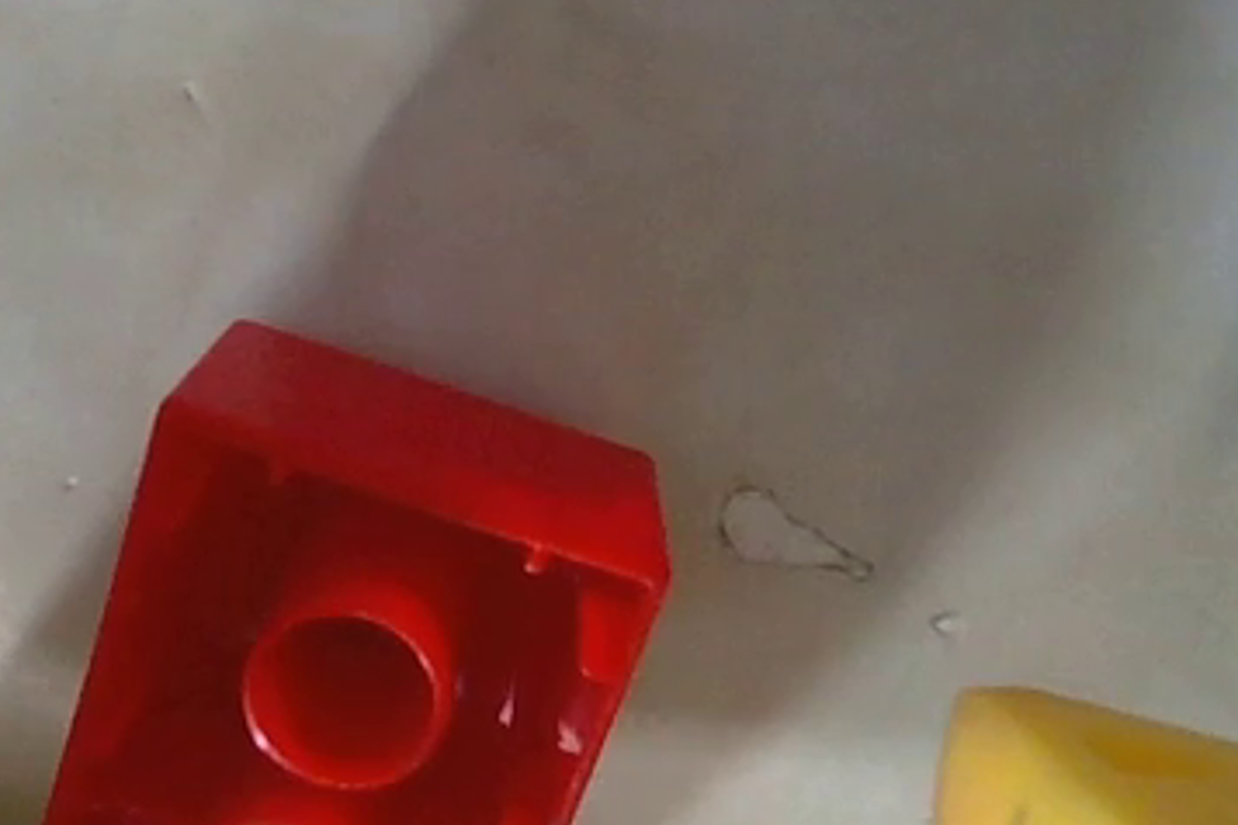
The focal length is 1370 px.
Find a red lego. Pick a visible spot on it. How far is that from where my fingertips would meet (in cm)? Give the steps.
Where the fingertips would meet: at (460, 758), depth: about 9.3 cm
Red lego: at (393, 584), depth: about 8.4 cm
Forward = object depth - fingertip depth = 8.4 - 9.3 = -0.9 cm
Right of the fingertips: about -0.4 cm
Down from the fingertips: about -1.4 cm
Distance = sqrt(forward^2 + right^2 + down^2) = sqrt((-0.9)^2 + (-0.4)^2 + (-1.4)^2) = 1.7 cm
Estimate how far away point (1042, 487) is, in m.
0.100
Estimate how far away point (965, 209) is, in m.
0.096
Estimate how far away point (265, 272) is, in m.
0.101
